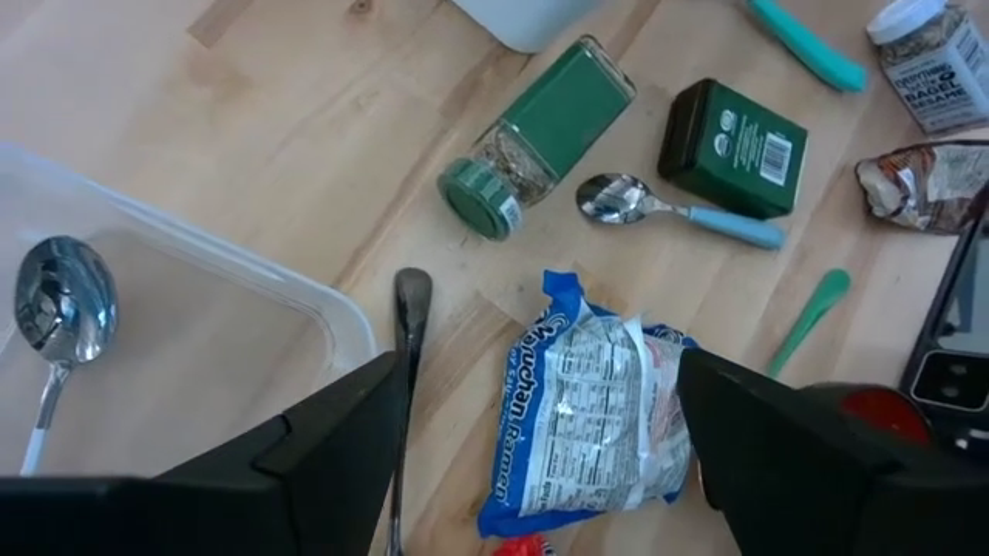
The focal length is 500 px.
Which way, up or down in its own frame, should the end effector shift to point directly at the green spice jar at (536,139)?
Up
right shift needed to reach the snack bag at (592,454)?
Yes
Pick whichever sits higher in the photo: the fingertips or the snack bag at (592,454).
The fingertips
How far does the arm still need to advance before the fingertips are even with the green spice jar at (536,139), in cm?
Roughly 14.7 cm
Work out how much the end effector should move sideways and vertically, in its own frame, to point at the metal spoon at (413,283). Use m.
0.054 m to the left / 0.031 m down
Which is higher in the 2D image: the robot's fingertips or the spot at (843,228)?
The spot at (843,228)
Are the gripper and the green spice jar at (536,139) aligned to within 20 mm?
No
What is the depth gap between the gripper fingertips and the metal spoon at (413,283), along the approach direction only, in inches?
Roughly 5.5 in
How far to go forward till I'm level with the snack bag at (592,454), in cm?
Roughly 9.5 cm
